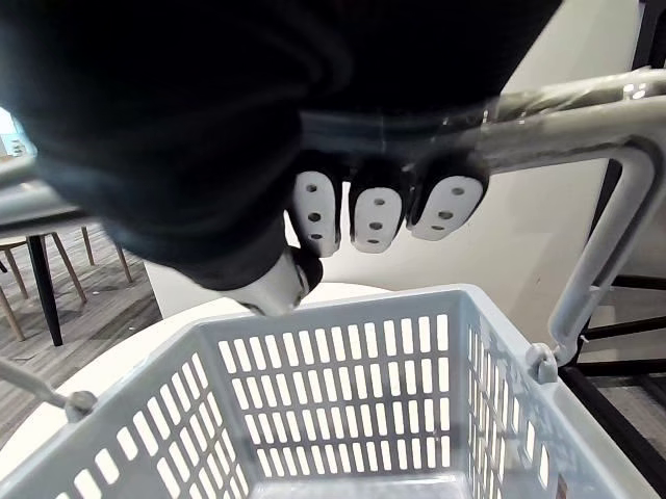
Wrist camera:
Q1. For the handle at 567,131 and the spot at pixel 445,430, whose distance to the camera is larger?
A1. That would be the spot at pixel 445,430.

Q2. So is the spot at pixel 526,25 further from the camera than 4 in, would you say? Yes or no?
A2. no

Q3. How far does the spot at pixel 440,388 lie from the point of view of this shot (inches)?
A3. Around 11 in.

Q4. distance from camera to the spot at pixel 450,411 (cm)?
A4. It's about 27 cm away.

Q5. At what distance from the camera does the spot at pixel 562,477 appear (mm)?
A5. It's about 108 mm away.

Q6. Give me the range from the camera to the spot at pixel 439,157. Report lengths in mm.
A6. I'd estimate 72 mm.

